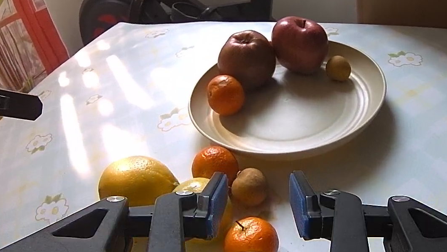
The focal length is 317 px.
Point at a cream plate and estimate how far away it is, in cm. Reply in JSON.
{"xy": [362, 105], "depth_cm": 29.3}
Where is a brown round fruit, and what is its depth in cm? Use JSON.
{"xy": [248, 186], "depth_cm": 22.5}
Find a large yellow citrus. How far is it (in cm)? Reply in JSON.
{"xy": [134, 179], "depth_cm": 20.9}
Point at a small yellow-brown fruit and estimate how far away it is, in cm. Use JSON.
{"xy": [339, 68], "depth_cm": 32.7}
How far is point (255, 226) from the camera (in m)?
0.189
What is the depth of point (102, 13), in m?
1.050
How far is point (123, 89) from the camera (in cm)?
41.6
